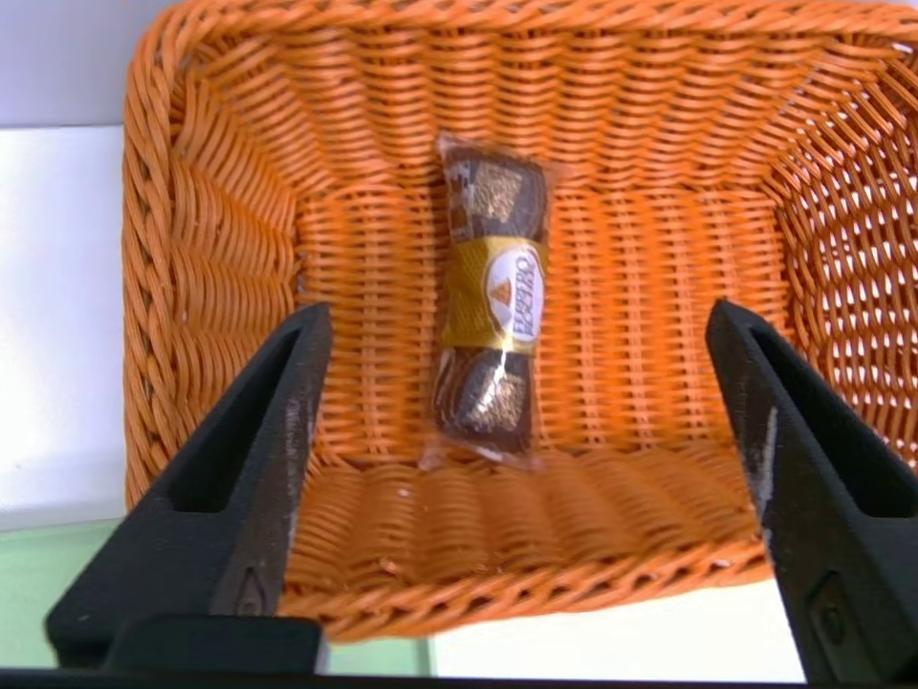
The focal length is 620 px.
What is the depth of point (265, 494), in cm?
8.0
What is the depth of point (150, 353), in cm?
17.5
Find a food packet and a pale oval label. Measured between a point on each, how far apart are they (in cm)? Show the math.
Food packet: at (498, 183), depth ~ 24.0 cm
Pale oval label: at (515, 271), depth ~ 23.2 cm
Difference across the image ~ 3.6 cm
Depth difference = 24.0 - 23.2 = 0.8 cm
Distance = sqrt(difference across the image**2 + depth difference**2) = sqrt(3.6**2 + 0.8**2) = 3.7 cm
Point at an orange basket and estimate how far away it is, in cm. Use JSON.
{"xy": [766, 127], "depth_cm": 26.4}
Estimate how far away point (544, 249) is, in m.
0.241
